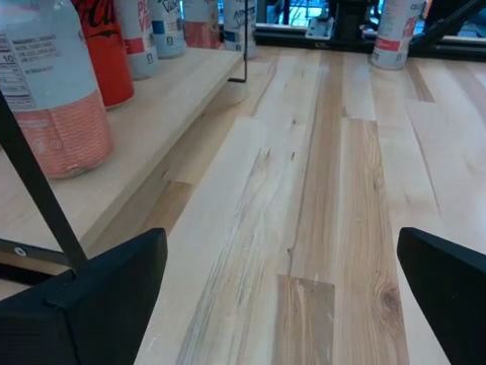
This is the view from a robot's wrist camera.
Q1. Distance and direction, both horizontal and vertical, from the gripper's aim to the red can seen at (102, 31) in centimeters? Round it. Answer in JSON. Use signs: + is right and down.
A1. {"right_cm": -15, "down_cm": -9}

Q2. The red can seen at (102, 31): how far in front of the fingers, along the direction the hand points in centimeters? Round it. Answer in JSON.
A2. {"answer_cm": 23}

